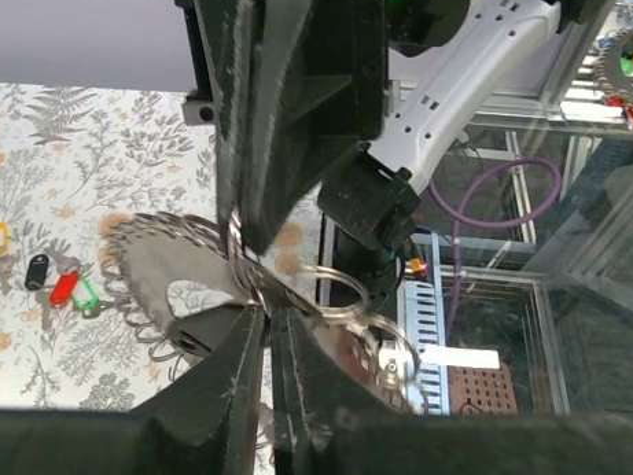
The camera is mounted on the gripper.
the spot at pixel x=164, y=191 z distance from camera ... 65 cm
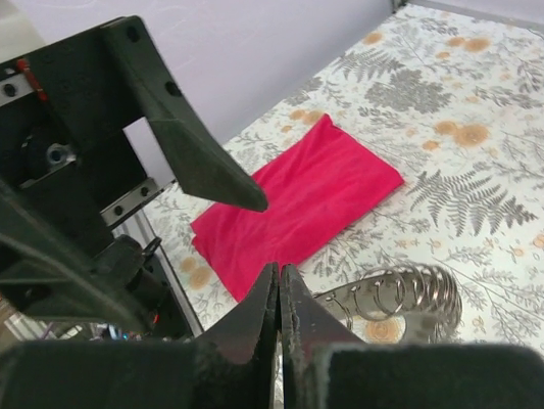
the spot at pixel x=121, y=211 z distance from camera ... 23 cm
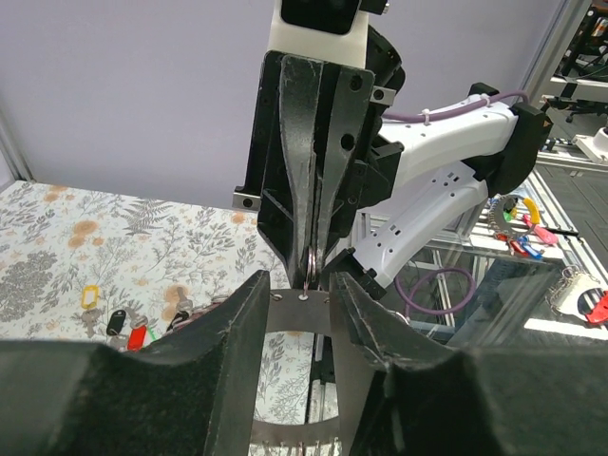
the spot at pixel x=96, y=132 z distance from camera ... 78 cm
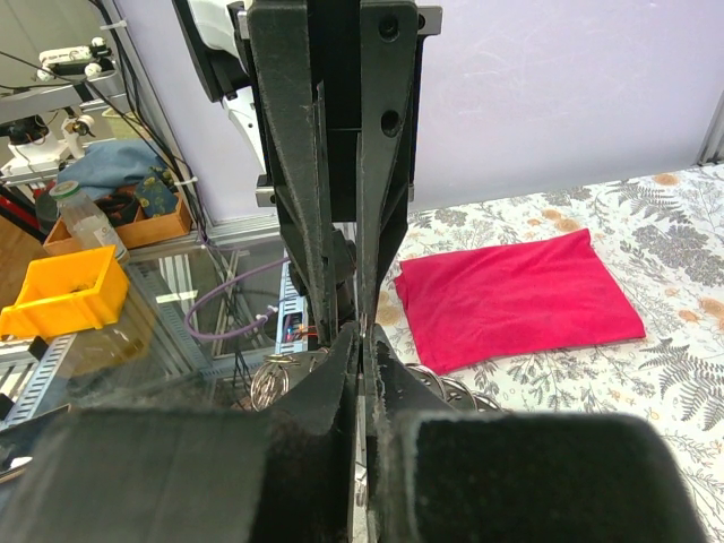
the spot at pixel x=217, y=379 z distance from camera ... 60 cm
